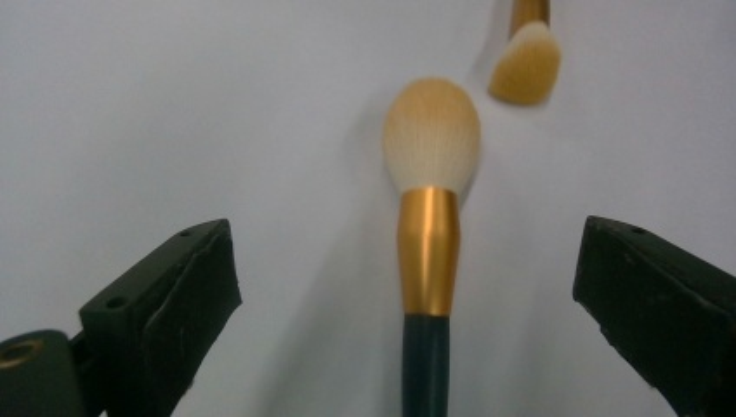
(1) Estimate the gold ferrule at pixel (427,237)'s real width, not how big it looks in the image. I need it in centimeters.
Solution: Around 2.2 cm
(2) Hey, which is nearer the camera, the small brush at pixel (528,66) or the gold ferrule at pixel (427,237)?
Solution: The gold ferrule
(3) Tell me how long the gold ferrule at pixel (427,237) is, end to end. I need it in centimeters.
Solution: Around 4.5 cm
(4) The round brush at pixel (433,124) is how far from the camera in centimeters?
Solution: Around 14.0 cm
